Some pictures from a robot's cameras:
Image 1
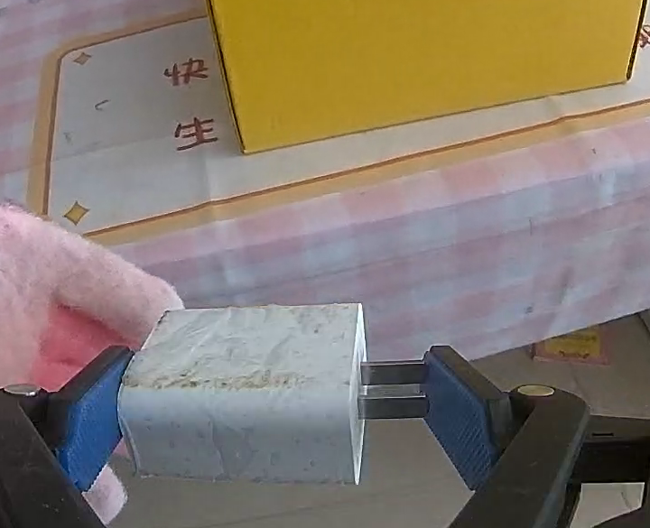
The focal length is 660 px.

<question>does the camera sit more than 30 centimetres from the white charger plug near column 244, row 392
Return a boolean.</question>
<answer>false</answer>
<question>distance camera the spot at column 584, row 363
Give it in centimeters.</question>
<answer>108.1 centimetres</answer>
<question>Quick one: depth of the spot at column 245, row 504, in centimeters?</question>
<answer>96.5 centimetres</answer>
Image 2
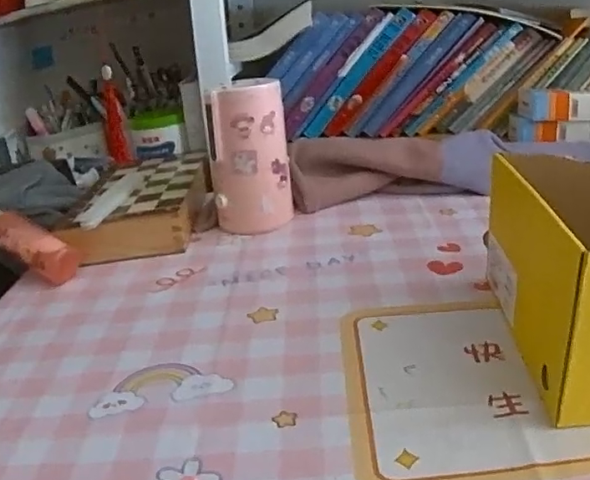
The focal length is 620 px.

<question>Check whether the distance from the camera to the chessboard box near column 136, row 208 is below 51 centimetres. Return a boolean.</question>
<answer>false</answer>
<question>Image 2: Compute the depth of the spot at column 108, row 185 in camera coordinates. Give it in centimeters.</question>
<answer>80.0 centimetres</answer>
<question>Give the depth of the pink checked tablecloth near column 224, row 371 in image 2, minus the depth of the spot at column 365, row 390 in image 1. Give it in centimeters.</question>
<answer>30.9 centimetres</answer>
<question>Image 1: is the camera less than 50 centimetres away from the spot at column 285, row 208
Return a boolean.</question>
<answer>true</answer>
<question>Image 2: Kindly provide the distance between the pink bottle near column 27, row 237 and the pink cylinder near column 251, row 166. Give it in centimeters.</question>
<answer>24.8 centimetres</answer>
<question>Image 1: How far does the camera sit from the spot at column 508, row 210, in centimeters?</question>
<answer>33.7 centimetres</answer>
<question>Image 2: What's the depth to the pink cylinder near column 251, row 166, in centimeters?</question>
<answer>66.5 centimetres</answer>
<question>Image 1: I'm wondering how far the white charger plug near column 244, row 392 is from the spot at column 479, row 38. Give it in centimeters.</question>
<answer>26.5 centimetres</answer>
